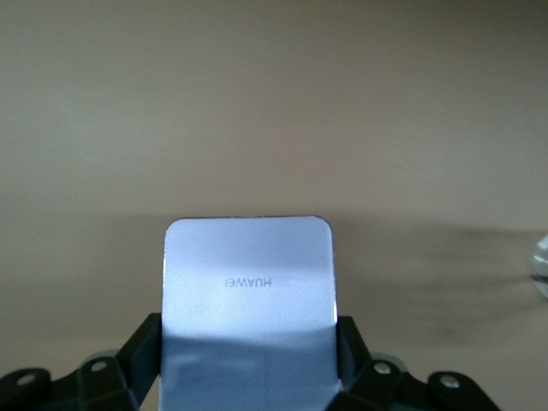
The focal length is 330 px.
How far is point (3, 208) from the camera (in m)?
0.231
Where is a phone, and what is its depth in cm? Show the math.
Position in the image: (250, 303)
Edge pixels: (162, 313), (336, 313)
Size in pixels = 336 − 162 = 174 px
Physical size ≈ 7.5 cm
Distance from the camera = focal length × physical size ÷ size in pixels = 330 × 7.5 ÷ 174 = 14.2 cm
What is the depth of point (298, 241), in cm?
14.6
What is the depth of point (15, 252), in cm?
23.4
